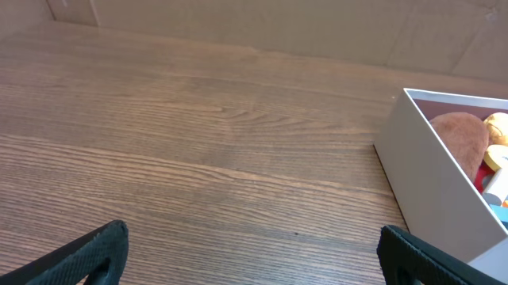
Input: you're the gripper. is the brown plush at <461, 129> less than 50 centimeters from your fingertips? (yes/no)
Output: Yes
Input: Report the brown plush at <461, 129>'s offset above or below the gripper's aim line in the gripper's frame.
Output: Down by 3.7 centimeters
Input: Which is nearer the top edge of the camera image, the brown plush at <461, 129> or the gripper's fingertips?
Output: The brown plush at <461, 129>
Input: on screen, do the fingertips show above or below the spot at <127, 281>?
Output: Above
